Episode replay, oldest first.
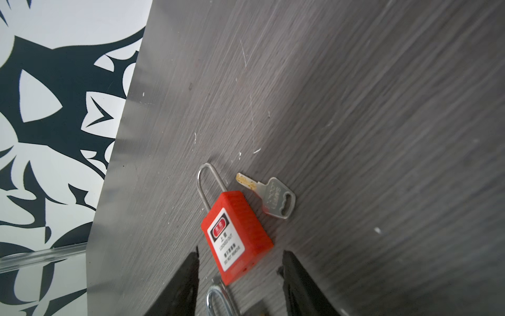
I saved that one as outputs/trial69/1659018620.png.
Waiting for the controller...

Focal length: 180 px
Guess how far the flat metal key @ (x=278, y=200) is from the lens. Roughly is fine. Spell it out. Twelve centimetres
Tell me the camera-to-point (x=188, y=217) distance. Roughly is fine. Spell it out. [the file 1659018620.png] Nineteen centimetres
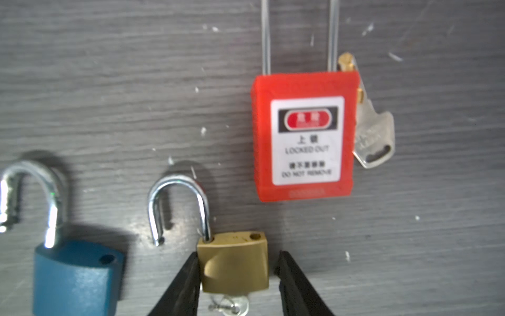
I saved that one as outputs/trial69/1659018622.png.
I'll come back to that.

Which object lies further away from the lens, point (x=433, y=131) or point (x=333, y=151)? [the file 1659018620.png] Point (x=333, y=151)
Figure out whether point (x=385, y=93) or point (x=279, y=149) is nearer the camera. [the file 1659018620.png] Point (x=385, y=93)
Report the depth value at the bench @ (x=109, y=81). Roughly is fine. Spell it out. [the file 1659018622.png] Eight centimetres
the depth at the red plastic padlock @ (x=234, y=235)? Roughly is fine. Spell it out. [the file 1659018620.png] Eleven centimetres
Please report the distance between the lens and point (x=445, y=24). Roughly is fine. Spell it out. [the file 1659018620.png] Seven centimetres
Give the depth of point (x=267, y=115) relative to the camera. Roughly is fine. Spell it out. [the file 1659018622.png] Seven centimetres
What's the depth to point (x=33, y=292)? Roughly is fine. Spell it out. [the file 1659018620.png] Sixty centimetres
